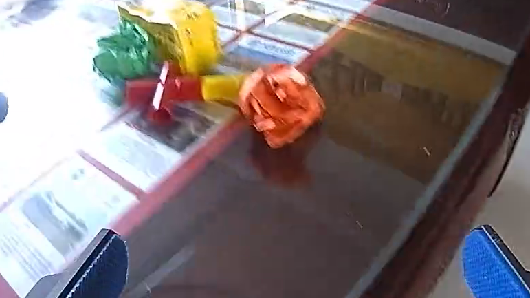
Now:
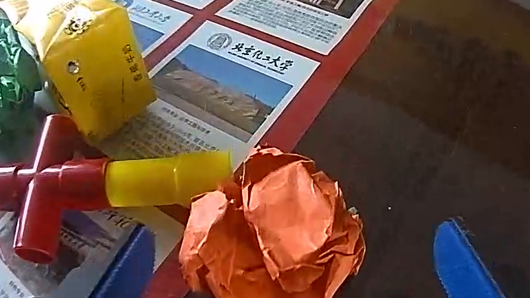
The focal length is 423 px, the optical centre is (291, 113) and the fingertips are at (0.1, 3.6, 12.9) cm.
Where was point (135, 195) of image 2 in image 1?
[216, 91]
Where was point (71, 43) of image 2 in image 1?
[189, 22]
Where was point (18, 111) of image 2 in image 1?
[144, 64]
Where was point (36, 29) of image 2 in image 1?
[162, 19]
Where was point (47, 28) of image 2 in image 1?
[171, 16]
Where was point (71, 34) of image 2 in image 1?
[189, 18]
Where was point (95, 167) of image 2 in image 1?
[197, 78]
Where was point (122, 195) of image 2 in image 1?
[209, 90]
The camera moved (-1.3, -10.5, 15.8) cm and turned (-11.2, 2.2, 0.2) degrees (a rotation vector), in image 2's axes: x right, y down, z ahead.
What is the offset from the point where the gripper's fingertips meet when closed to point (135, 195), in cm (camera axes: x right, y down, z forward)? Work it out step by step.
Same point in image 1: (216, 91)
Lens distortion: large, but it has little effect on this depth
With the camera's turn undone = (216, 91) rotated by (11.2, -2.2, -0.2) degrees = (196, 6)
Disparity in y = 6 - 195 = -189 px
Pixels from centre = 6 - 113 = -107 px
Depth = (focal length × move down - pixels from centre × move ahead) / disparity = (423 × (-10.5) - (-107) × 15.8) / (-189) = (-4441.5 - (-1690.6)) / (-189) = -2750.9 / (-189) = 14.6 cm
Right of the camera ≈ -5.7 cm
Down from the camera ≈ 3.0 cm
Offset = (right, down, depth) - fingertips = (-5.7, 3.0, 14.6) - (0.1, 3.6, 12.9) = (-5.8, -0.6, 1.7) cm
If I closed now, would that point be between the fingertips? no
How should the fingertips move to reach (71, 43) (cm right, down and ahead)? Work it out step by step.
Same point in image 1: (189, 22)
Lens distortion: large, but it has little effect on this depth
With the camera's turn undone = (189, 22) rotated by (11.2, -2.2, -0.2) degrees = (164, -71)
Disparity in y = -71 - 43 = -114 px
Pixels from centre = -71 - 113 = -184 px
Depth = (focal length × move down - pixels from centre × move ahead) / disparity = (423 × (-10.5) - (-184) × 15.8) / (-114) = (-4441.5 - (-2907.2)) / (-114) = -1534.3 / (-114) = 13.5 cm
Right of the camera ≈ -7.9 cm
Down from the camera ≈ -2.5 cm
Offset = (right, down, depth) - fingertips = (-7.9, -2.5, 13.5) - (0.1, 3.6, 12.9) = (-8.0, -6.1, 0.6) cm
If I closed now, would that point be between the fingertips? no
